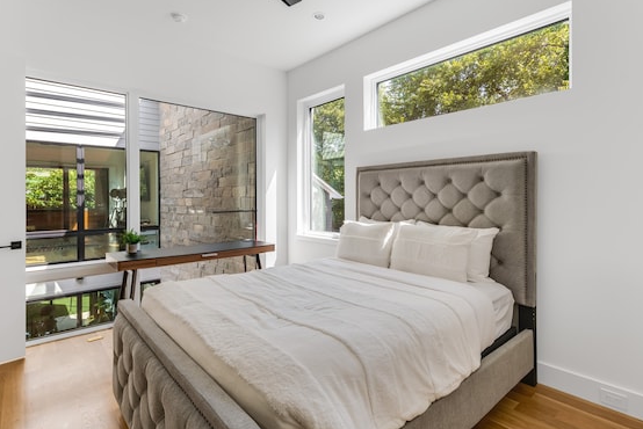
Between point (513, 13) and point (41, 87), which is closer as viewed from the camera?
point (513, 13)

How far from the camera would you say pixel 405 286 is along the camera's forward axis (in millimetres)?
2009

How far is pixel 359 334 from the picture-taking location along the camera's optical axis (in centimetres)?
132

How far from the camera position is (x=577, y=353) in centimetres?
207

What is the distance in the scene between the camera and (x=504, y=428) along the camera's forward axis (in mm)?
1791

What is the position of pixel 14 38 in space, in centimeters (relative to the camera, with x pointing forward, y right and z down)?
(254, -237, -136)

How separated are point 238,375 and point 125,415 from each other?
98 centimetres

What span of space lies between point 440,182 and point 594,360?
145 cm

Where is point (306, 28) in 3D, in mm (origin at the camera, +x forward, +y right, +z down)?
(3131, -139, -1777)

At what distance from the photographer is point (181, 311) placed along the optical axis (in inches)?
64.5

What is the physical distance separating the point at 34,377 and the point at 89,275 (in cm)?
95

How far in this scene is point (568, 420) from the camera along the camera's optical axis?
1.85m

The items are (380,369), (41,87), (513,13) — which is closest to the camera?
(380,369)

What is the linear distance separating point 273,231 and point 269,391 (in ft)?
10.6

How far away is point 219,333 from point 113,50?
2912 millimetres

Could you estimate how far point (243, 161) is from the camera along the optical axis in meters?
4.12

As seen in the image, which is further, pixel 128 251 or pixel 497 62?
pixel 128 251

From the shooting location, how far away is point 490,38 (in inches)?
98.4

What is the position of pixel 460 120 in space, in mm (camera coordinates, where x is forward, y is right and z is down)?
(2559, 1072, -733)

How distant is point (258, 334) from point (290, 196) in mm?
3022

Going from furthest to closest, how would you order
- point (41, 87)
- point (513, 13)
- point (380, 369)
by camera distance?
point (41, 87)
point (513, 13)
point (380, 369)

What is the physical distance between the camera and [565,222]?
6.85 feet

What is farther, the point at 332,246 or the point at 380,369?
the point at 332,246
